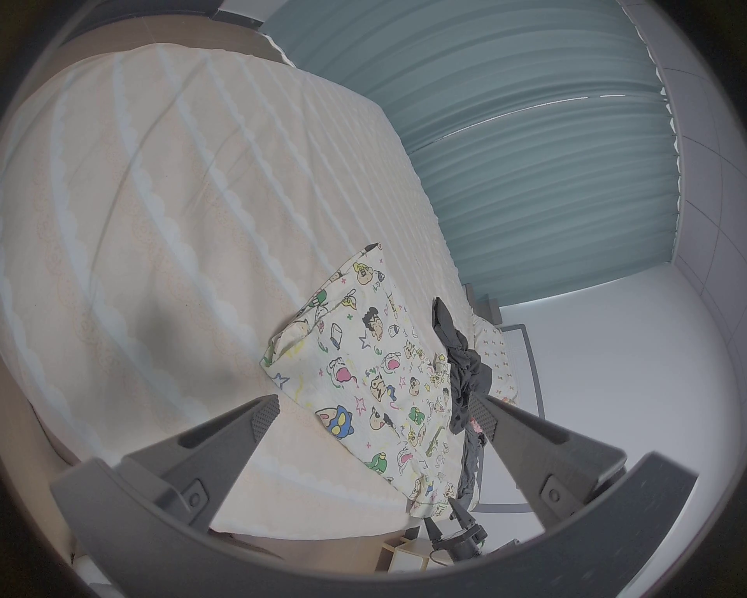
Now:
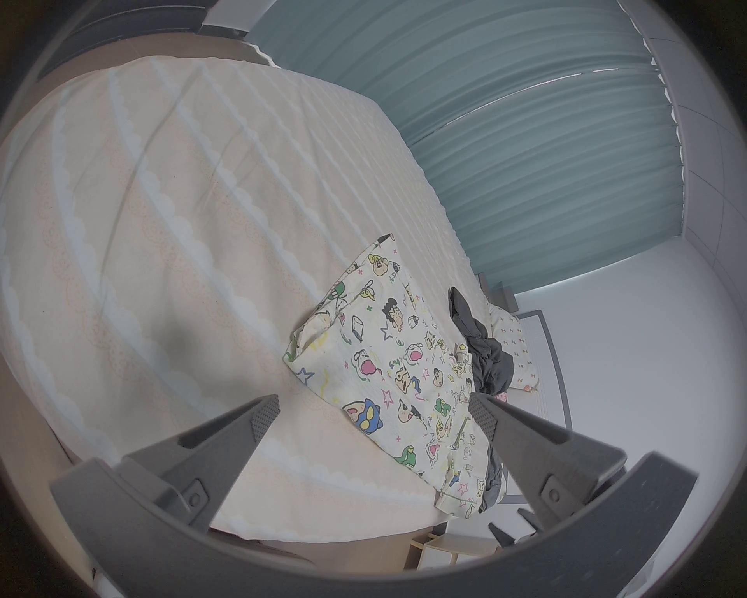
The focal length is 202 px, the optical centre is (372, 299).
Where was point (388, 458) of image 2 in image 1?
[358, 463]
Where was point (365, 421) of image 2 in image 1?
[337, 426]
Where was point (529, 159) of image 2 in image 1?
[525, 177]
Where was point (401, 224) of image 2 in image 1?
[391, 232]
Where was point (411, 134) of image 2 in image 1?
[411, 142]
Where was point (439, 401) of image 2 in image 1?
[413, 409]
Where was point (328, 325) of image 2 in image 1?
[306, 333]
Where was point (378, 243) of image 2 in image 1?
[365, 251]
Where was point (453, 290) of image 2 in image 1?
[437, 300]
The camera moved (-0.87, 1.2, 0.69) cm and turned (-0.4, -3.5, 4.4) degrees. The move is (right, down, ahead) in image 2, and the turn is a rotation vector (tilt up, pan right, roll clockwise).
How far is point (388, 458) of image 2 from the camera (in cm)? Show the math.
In image 1: (358, 463)
Lens distortion: too large to triangulate
Depth ≈ 22.1 cm
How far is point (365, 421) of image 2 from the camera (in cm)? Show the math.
In image 1: (337, 426)
Lens distortion: too large to triangulate
Depth ≈ 19.2 cm
